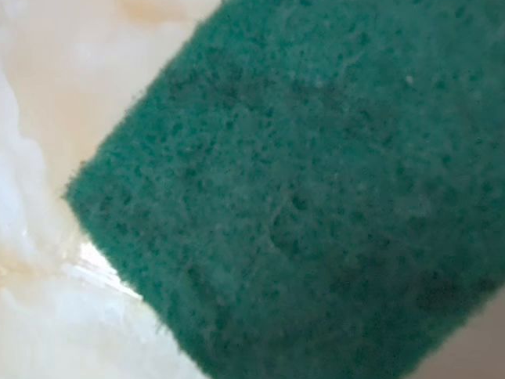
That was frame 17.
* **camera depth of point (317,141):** 3.9 in
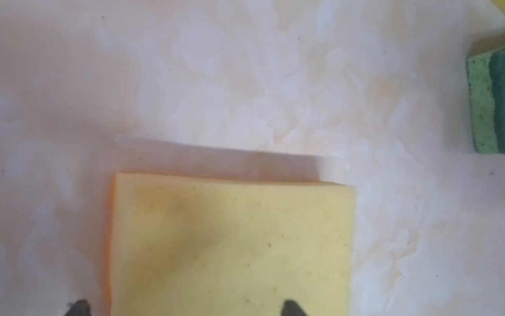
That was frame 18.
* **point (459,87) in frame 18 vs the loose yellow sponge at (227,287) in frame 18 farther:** point (459,87) in frame 18
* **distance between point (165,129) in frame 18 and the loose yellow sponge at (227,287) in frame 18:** 2.4 in
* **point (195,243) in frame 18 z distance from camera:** 4.6 in
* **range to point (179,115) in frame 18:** 5.3 in
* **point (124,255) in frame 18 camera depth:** 4.1 in
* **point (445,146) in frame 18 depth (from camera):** 10.5 in
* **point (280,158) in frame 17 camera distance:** 4.0 in
